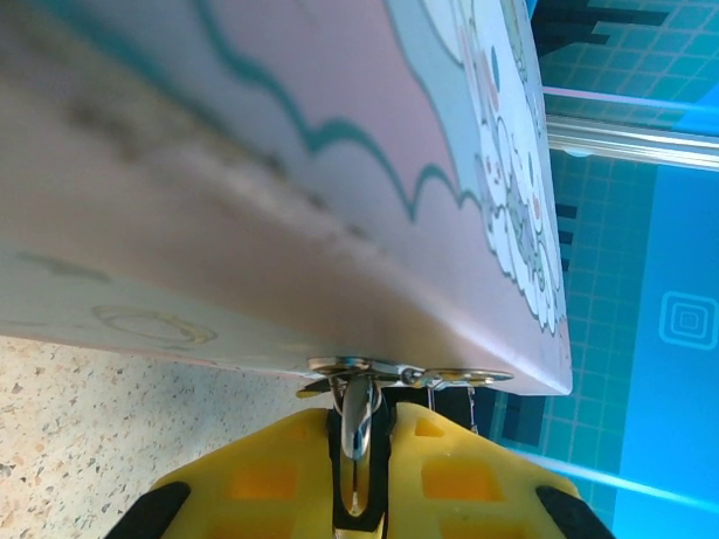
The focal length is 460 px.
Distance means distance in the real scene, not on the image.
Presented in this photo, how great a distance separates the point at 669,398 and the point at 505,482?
736 mm

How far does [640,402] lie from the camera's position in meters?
0.654

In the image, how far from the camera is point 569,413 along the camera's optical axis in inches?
26.14

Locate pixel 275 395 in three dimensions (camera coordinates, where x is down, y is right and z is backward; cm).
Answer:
(9.9, -6.6, -35.8)

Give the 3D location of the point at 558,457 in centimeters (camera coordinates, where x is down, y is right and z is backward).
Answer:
(27.1, 28.5, -65.4)

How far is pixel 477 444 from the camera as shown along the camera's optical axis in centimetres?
7.3

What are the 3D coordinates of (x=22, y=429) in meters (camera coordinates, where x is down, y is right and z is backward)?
(0.045, -0.095, -0.126)

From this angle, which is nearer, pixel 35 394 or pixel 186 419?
pixel 35 394

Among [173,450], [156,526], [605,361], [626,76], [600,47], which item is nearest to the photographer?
[156,526]

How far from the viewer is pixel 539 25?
555mm

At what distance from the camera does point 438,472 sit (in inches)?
2.72

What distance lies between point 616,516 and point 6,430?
743 millimetres

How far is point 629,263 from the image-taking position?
2.279ft

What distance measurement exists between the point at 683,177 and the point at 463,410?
0.707 meters

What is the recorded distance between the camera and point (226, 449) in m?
0.072

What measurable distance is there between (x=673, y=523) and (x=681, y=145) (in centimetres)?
54.2

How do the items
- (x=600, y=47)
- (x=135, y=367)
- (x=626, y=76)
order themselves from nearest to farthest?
(x=135, y=367) → (x=600, y=47) → (x=626, y=76)

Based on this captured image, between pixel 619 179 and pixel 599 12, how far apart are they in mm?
289

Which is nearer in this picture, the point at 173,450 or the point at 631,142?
the point at 173,450

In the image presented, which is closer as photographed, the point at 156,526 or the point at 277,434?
the point at 156,526

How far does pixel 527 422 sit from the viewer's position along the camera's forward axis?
2.195 feet

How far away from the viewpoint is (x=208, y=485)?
6.3cm

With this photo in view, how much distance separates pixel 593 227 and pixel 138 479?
71.3cm
